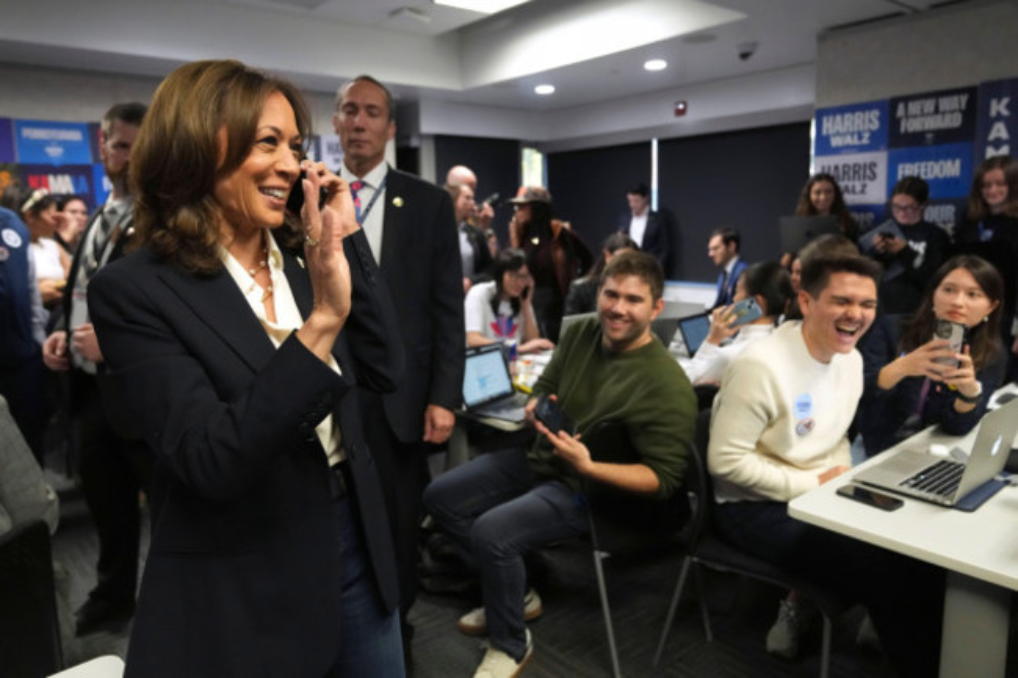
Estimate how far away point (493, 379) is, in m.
2.857
